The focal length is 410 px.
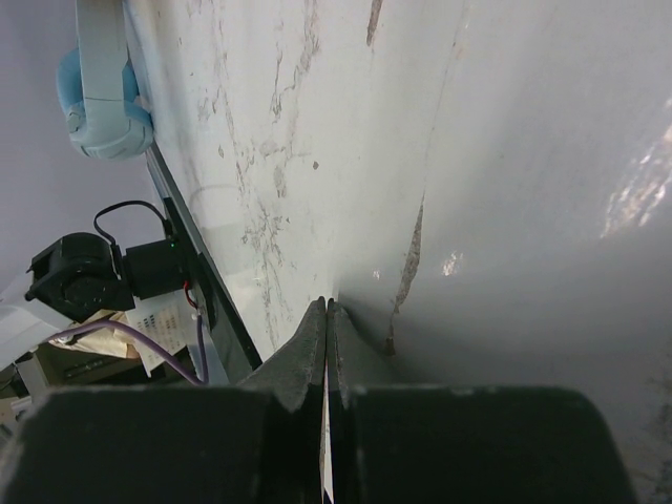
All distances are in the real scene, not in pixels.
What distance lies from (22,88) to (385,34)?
0.672m

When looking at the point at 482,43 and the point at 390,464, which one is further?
the point at 482,43

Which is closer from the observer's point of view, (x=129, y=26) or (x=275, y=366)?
(x=275, y=366)

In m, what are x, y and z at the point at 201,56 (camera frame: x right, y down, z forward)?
(-0.075, -0.111, 0.230)

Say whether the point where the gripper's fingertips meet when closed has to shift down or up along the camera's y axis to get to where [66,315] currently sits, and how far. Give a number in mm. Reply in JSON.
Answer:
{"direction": "down", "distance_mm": 43}

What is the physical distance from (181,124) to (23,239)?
1.746ft

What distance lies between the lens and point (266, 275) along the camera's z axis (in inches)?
8.96

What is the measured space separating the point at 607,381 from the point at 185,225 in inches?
18.50

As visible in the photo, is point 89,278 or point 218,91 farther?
point 89,278

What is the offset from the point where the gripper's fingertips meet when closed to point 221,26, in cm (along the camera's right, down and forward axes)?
(-5.0, -12.5, 3.8)

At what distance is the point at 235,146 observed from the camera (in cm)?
21.5

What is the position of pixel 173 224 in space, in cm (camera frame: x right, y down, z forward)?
(-19.2, -3.5, 49.2)

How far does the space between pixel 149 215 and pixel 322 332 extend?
0.754 metres

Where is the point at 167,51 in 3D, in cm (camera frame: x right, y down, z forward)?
(-12.7, -15.4, 31.1)

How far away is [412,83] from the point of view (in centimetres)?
8.7

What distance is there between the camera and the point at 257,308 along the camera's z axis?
0.873ft

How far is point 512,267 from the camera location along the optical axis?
0.076 metres

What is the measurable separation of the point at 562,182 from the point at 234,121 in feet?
0.572

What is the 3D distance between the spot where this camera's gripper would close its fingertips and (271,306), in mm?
93

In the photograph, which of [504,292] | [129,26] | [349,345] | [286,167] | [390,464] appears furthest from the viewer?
[129,26]

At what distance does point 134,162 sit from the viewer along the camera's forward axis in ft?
2.297

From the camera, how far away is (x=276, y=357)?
3.70 inches

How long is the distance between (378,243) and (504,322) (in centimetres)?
4.4

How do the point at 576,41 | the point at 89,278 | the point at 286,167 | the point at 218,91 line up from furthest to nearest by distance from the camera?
the point at 89,278 → the point at 218,91 → the point at 286,167 → the point at 576,41

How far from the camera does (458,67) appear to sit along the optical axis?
75 millimetres

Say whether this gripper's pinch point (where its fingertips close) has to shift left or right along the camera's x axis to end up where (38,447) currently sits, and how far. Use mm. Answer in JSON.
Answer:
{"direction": "left", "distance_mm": 21}

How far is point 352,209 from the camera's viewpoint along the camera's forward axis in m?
0.124
